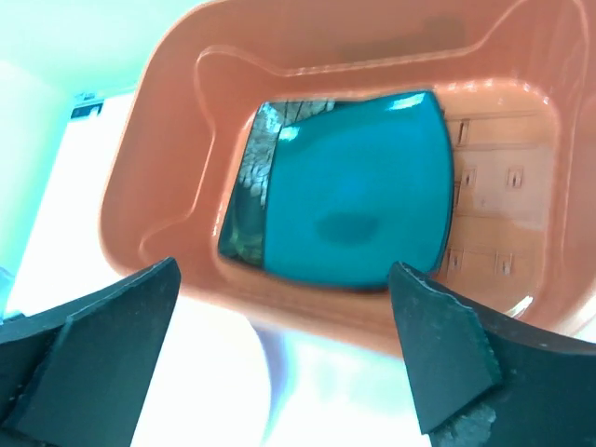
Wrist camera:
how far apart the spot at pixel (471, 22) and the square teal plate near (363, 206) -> 17.2 centimeters
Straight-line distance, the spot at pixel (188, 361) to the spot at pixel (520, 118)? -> 44.3 centimeters
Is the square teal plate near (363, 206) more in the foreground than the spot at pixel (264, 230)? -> Yep
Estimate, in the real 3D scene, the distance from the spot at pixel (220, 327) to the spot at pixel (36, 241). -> 49.8 centimeters
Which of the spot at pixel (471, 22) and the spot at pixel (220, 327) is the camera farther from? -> The spot at pixel (220, 327)
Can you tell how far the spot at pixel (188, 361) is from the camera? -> 44.9 centimeters
